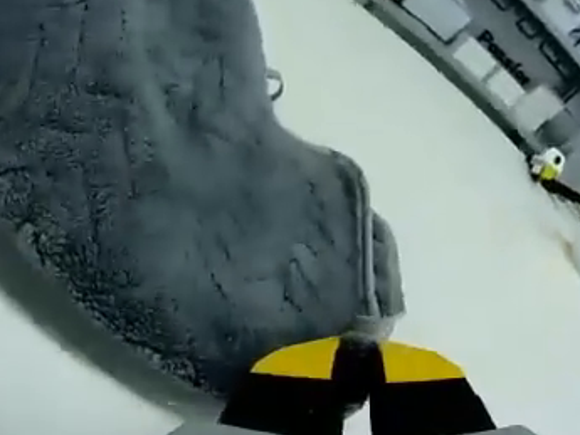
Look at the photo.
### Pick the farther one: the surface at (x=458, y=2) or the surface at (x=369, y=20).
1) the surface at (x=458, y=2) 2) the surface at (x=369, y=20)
1

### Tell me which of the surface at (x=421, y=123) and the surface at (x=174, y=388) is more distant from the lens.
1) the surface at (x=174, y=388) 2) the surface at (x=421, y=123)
2

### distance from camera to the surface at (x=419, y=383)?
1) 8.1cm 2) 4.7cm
1

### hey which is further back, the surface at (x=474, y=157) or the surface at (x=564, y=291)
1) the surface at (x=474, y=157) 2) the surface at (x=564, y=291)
1

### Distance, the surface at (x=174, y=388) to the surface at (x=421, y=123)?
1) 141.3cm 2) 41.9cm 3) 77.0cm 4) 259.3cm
2

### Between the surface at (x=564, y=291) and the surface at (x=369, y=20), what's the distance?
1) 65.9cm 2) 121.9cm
1

